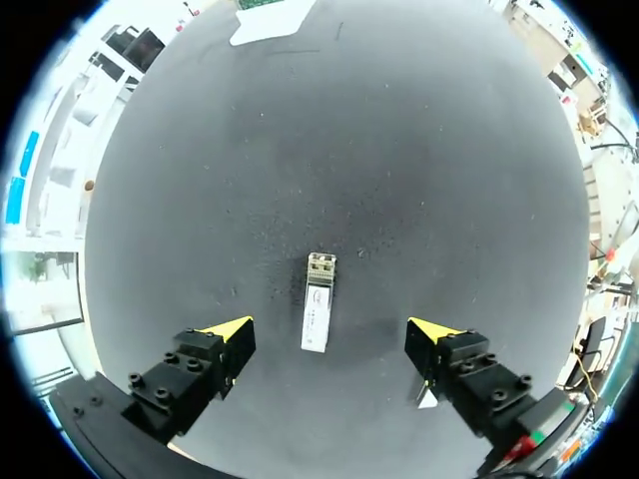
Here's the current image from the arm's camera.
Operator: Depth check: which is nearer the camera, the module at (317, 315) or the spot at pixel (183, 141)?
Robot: module at (317, 315)
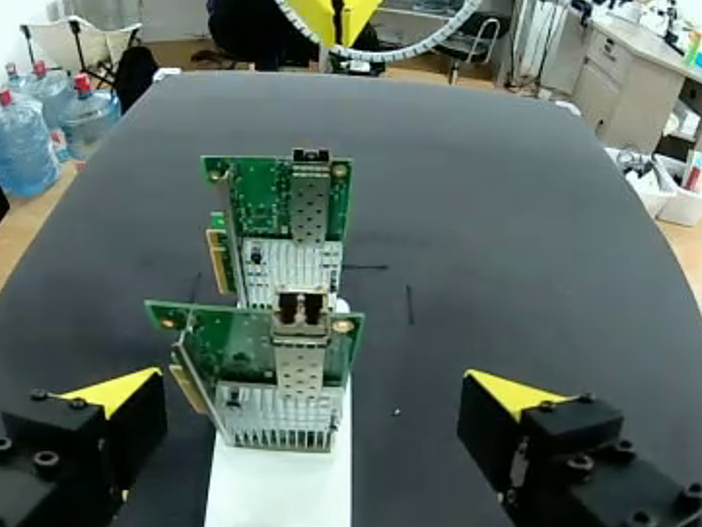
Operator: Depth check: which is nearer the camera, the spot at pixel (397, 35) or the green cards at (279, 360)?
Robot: green cards at (279, 360)
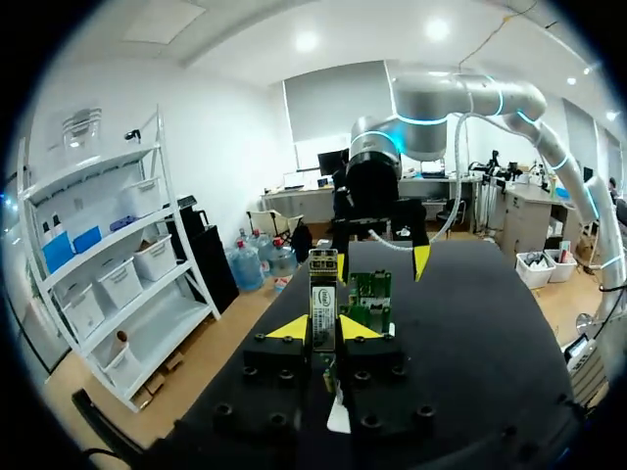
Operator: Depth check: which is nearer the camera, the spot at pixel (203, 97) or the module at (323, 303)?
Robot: module at (323, 303)
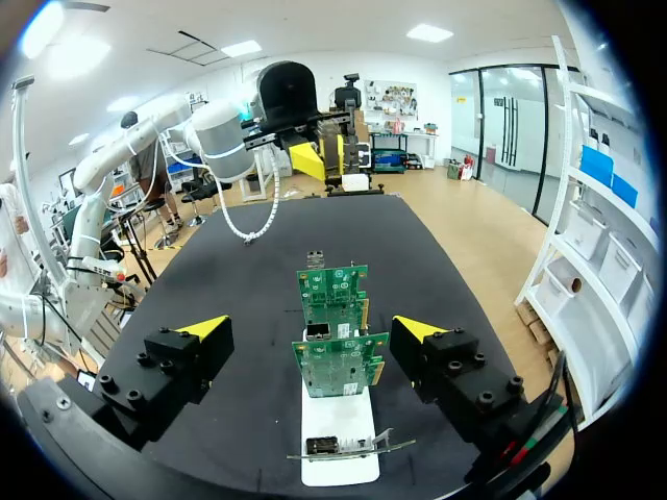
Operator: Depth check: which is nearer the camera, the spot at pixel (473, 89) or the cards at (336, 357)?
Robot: cards at (336, 357)
